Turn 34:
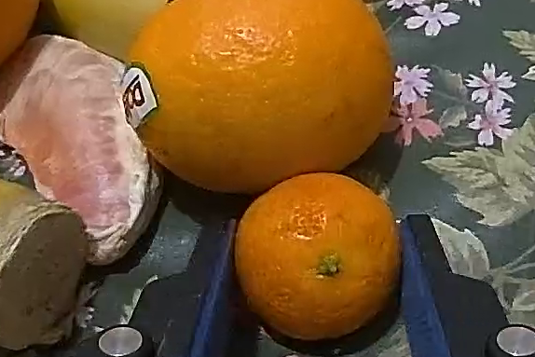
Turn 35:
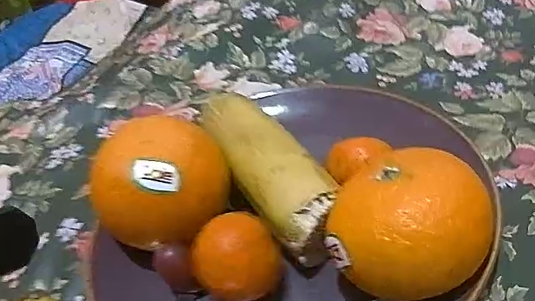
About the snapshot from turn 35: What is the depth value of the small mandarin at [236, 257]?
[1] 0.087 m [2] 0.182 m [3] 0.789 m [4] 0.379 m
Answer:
2
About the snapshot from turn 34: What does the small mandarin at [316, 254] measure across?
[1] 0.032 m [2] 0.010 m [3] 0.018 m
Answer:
1
